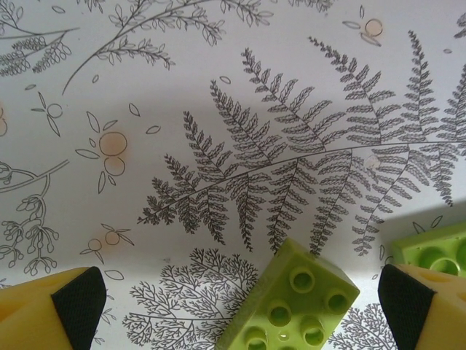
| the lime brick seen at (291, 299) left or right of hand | right |
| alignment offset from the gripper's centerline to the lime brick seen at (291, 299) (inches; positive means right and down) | (0.8, 1.0) |
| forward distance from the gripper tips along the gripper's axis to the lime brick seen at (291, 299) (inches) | 0.5 |
